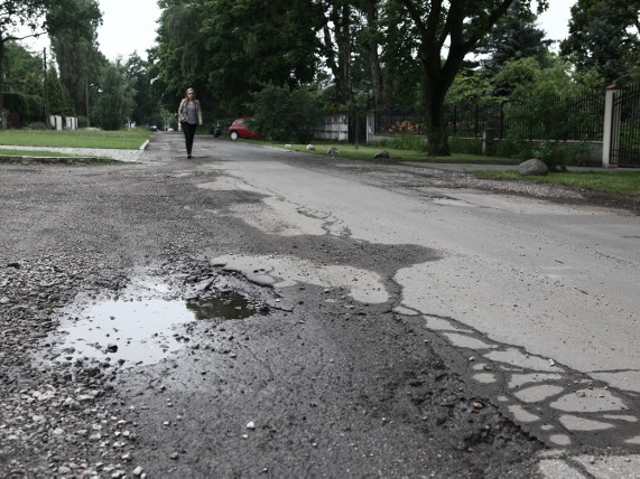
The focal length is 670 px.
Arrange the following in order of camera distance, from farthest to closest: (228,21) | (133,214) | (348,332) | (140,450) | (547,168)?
(228,21)
(547,168)
(133,214)
(348,332)
(140,450)

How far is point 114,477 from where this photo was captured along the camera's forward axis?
2.51 metres

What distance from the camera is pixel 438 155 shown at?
24.2 meters

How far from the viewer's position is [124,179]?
12.9m

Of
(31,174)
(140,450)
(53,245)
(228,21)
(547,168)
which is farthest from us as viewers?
(228,21)

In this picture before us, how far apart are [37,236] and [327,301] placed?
3.74 metres

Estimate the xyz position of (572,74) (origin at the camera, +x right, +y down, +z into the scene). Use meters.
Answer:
(13.97, -9.16, 37.39)

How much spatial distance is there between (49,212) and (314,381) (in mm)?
6459

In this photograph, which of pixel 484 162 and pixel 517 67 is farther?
pixel 517 67

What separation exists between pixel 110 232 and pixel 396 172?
10.5 meters

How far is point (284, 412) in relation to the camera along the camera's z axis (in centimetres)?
308

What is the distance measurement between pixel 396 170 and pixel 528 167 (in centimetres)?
332

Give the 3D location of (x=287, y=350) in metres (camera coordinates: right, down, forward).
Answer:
(-0.19, 0.64, 3.89)

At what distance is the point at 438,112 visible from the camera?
78.9 feet

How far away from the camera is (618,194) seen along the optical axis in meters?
13.0

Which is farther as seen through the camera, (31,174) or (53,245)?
(31,174)

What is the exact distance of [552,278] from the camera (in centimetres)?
576

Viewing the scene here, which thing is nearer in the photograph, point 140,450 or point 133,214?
point 140,450

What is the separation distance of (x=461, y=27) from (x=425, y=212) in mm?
15635

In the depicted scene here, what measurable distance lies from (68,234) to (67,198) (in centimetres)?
308

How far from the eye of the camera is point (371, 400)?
323 cm

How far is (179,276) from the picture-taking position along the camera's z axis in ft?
18.3

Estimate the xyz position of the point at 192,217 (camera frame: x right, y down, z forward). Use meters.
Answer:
(-1.62, -0.28, 8.55)
